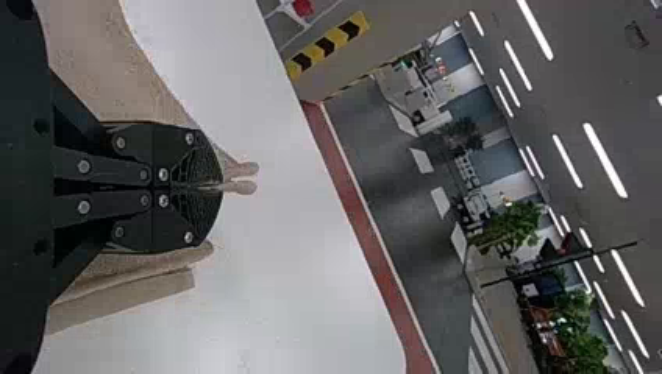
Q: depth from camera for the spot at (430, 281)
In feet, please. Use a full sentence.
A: The z-distance from the camera to the spot at (430, 281) is 13.0 ft.
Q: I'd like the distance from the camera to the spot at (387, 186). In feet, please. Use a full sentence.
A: The depth at the spot at (387, 186) is 13.5 ft.
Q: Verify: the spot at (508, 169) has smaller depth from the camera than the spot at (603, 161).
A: no
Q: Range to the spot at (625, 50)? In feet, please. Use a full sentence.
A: Seen from the camera, the spot at (625, 50) lies at a depth of 11.1 ft.
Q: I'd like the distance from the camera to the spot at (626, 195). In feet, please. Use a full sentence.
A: The image puts the spot at (626, 195) at a depth of 16.4 ft.
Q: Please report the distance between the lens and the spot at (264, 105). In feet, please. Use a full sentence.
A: Along the camera's viewing axis, the spot at (264, 105) is 1.6 ft out.
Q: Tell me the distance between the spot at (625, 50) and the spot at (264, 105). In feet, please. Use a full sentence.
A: The distance separating the spot at (625, 50) and the spot at (264, 105) is roughly 14.2 ft.
